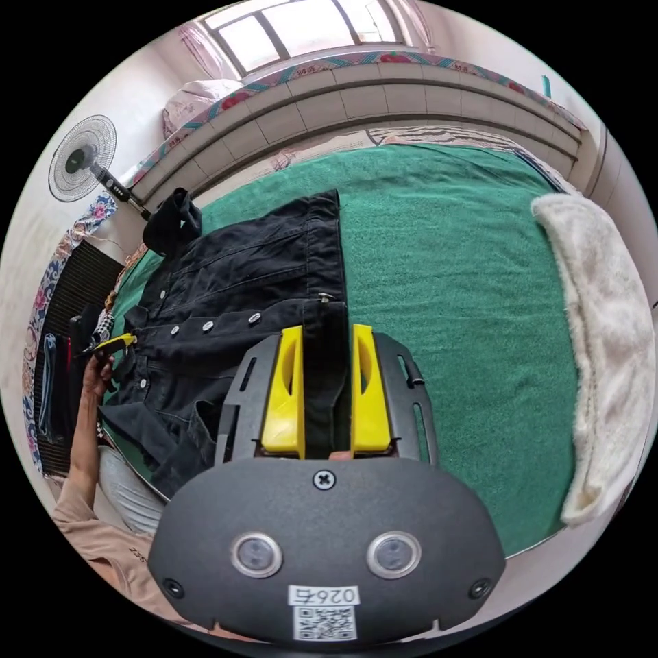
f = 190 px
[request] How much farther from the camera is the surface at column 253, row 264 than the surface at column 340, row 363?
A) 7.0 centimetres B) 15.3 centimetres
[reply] B
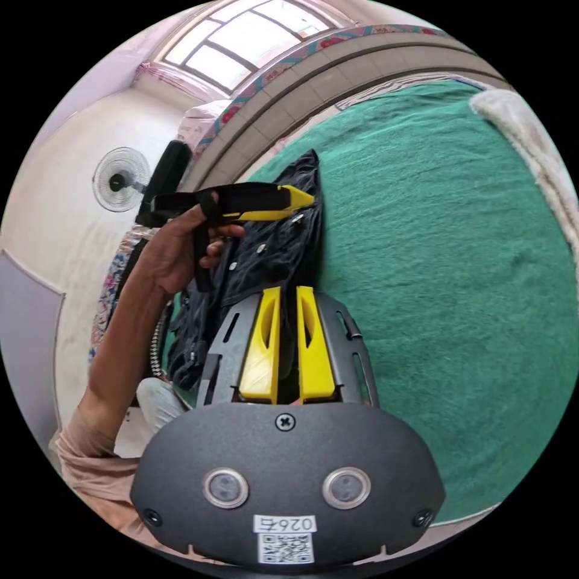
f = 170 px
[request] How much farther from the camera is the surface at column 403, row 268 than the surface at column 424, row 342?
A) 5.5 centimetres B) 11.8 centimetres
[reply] A
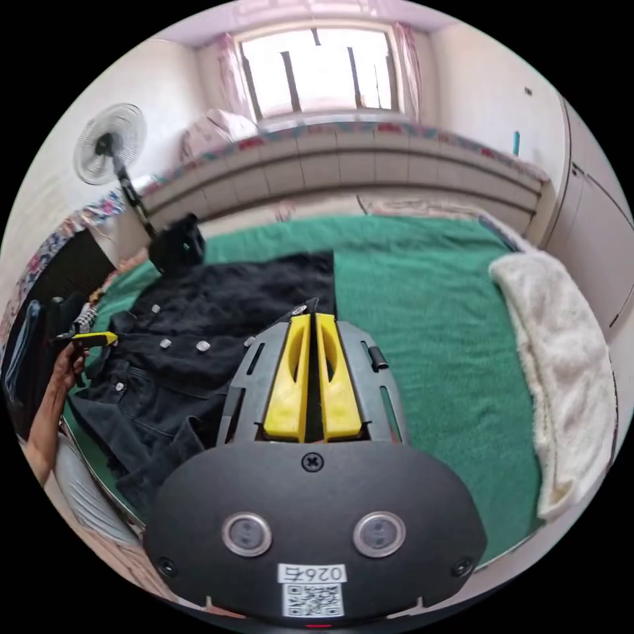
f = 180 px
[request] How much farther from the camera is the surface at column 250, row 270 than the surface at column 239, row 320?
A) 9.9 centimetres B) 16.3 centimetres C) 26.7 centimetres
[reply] B
